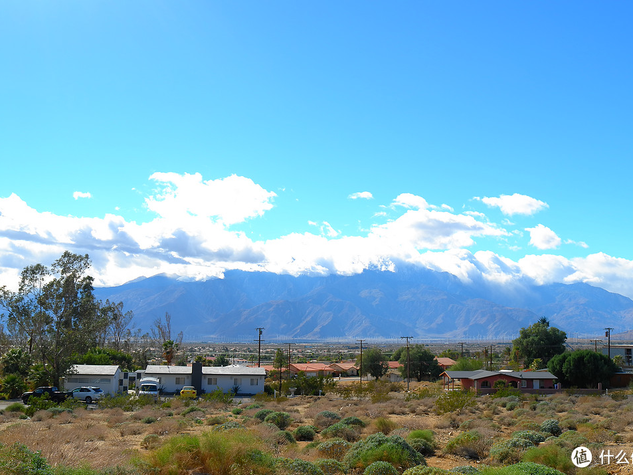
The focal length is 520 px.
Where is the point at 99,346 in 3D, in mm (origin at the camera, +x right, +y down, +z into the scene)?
(-32740, 16486, 79951)

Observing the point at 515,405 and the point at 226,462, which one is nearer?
the point at 226,462

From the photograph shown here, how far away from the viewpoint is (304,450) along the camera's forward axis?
19025 millimetres

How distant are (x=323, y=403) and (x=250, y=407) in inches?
244

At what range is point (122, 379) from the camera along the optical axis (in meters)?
55.3

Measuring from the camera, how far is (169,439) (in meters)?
16.1

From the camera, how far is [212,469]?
14120 mm

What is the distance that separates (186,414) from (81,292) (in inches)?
1325

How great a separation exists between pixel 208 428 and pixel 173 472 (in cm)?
1237

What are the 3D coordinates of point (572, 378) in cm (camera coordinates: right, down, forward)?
(3044, 1676, 6192)

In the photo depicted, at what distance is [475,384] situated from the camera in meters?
57.6

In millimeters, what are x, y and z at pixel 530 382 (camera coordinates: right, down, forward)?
(24543, 16691, 59771)

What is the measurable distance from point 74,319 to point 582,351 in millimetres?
60274

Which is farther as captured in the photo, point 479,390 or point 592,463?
point 479,390

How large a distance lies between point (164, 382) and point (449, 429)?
1516 inches

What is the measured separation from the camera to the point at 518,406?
38218mm

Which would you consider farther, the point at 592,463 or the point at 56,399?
the point at 56,399

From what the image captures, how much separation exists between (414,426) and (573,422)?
8587 millimetres

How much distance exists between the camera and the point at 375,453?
16563 mm

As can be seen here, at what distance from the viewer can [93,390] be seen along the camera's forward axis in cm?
4691

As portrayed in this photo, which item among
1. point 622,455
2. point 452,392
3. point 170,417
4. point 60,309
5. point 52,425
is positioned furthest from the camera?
point 60,309

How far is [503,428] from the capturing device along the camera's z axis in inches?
1071

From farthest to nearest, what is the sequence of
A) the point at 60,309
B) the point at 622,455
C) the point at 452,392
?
the point at 60,309 → the point at 452,392 → the point at 622,455
